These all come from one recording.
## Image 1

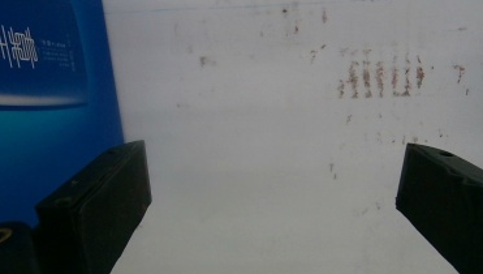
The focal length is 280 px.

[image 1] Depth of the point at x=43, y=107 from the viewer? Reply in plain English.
15.0 centimetres.
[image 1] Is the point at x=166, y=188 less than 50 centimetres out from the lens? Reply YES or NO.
YES
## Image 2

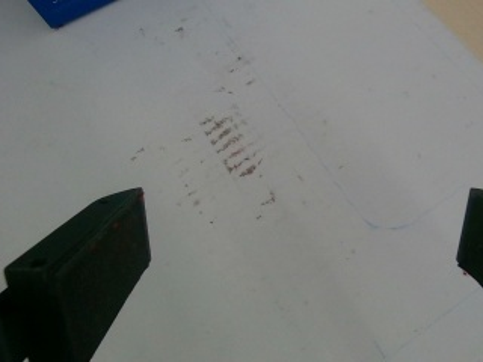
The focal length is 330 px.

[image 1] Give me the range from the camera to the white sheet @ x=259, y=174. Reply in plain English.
Roughly 25.4 centimetres.
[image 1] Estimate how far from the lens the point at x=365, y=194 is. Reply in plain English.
Depth: 25.7 centimetres.
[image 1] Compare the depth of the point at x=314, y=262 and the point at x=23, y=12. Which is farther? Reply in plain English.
It's the point at x=314, y=262.
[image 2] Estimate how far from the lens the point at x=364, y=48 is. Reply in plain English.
Somewhere near 33.4 centimetres.
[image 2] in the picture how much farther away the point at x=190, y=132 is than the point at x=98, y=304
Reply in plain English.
I'd say 24.9 centimetres.
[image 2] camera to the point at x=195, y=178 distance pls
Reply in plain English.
It's about 30.6 centimetres away.
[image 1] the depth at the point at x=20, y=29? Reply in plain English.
Estimated at 13.7 centimetres.
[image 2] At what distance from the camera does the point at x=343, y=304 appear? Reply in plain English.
About 26.1 centimetres.
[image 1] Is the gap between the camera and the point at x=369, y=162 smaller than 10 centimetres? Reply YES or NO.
NO
